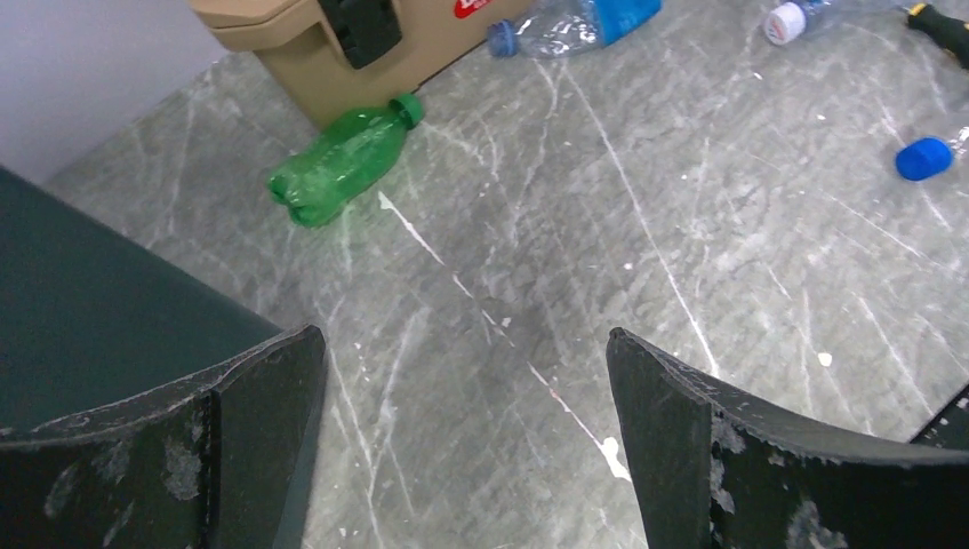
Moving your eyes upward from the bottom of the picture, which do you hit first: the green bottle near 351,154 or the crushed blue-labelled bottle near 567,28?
The green bottle
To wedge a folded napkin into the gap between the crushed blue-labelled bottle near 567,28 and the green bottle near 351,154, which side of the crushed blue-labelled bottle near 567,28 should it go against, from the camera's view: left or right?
Left
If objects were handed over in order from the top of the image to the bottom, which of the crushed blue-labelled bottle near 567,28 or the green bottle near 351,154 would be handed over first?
The crushed blue-labelled bottle
